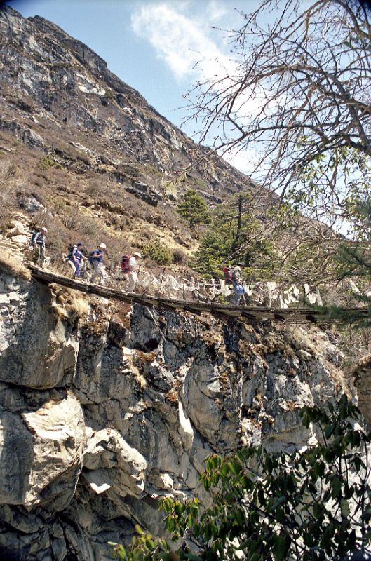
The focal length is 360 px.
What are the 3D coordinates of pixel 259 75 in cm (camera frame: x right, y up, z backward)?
(73, 205, -356)

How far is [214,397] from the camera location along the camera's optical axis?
11688 millimetres

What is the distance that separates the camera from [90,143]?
140 ft

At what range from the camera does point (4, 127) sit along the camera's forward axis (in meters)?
30.8

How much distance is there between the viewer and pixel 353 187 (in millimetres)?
4559

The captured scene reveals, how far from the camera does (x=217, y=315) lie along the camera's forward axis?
10.7m

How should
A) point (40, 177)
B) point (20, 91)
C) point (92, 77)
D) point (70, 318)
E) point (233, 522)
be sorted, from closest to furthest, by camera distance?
point (233, 522) → point (70, 318) → point (40, 177) → point (20, 91) → point (92, 77)

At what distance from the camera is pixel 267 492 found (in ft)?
9.96

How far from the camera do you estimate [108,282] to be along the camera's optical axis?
35.8 feet

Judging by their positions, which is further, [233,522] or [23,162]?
[23,162]

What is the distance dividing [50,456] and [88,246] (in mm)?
9200

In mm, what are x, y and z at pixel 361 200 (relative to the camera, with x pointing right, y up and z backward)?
(1765, 805, -3578)

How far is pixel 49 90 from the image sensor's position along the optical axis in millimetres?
47031

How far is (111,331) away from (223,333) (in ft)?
14.6

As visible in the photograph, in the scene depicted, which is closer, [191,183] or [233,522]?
[233,522]

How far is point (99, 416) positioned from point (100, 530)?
2.97 metres

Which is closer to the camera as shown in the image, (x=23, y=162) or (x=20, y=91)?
(x=23, y=162)

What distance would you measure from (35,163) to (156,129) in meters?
40.3

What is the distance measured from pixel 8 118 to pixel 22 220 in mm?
26714

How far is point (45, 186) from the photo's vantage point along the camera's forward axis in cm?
2273

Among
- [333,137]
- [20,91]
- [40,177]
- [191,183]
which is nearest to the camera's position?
[333,137]

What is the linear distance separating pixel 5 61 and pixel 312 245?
5463 centimetres

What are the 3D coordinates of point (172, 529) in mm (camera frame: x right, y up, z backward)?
(-108, -2129, -3055)
